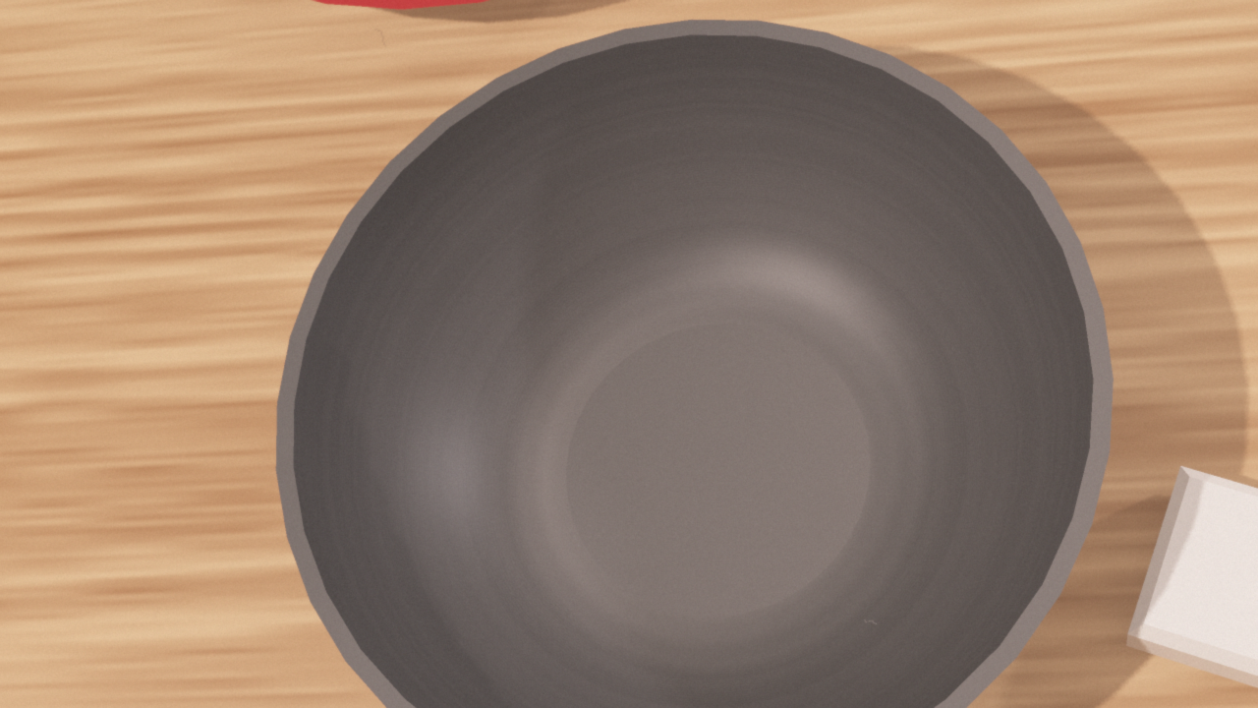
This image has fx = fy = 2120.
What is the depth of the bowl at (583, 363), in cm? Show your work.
Physical size ≈ 13.4 cm
Edges: (285, 363), (1111, 363)
Apparent size = 1111 - 285 = 826 px
Distance from the camera = focal length · physical size / apparent size = 2120 · 13.4 / 826 = 34.4 cm
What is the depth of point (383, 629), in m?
0.343
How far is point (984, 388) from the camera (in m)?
0.357
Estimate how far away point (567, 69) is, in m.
0.364
